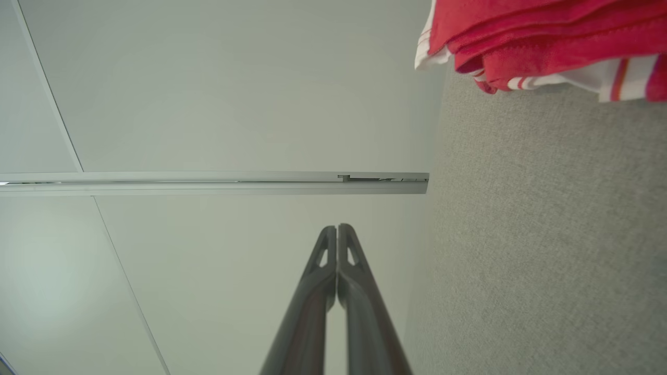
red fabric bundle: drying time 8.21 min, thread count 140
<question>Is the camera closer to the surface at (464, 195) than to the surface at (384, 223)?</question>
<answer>yes</answer>
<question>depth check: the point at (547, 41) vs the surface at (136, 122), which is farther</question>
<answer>surface at (136, 122)</answer>
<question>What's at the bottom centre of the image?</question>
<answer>It's a pair of narrow, pointed gripper fingers with their tips close together.</answer>
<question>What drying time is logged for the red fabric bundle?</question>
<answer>The logged drying time is 8.21 min.</answer>
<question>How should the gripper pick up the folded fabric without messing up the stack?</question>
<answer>Pinch all layers together, lift slowly</answer>
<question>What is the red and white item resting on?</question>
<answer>It's resting on a plain grey, finely textured surface.</answer>
